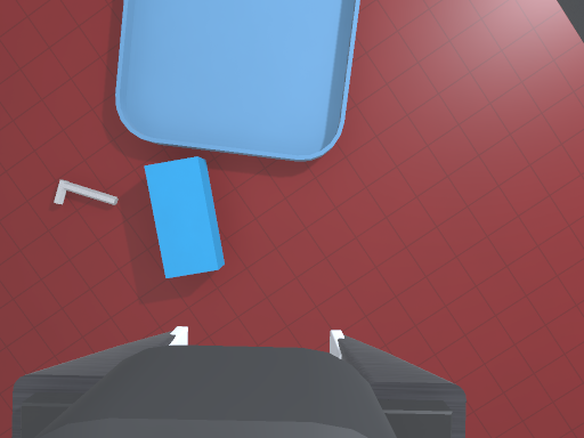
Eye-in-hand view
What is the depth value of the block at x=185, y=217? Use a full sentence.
Seen from the camera, the block at x=185, y=217 lies at a depth of 31.3 cm.
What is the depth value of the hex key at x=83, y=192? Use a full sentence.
Seen from the camera, the hex key at x=83, y=192 lies at a depth of 33.4 cm.
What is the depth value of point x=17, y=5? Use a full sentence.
Seen from the camera, point x=17, y=5 lies at a depth of 33.2 cm.
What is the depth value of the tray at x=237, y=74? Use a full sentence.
Seen from the camera, the tray at x=237, y=74 lies at a depth of 33.0 cm.
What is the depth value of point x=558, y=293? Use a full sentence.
Seen from the camera, point x=558, y=293 lies at a depth of 34.0 cm.
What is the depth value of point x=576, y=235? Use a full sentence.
Seen from the camera, point x=576, y=235 lies at a depth of 33.7 cm.
